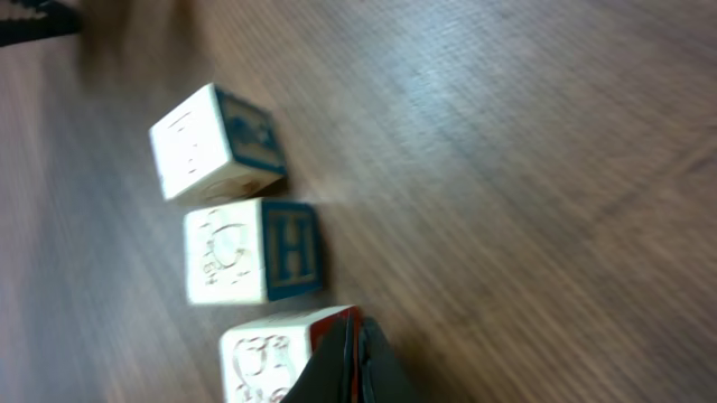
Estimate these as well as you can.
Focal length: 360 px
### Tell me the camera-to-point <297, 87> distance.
0.137 metres

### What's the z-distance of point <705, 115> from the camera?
0.083 metres

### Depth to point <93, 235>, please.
0.190 metres

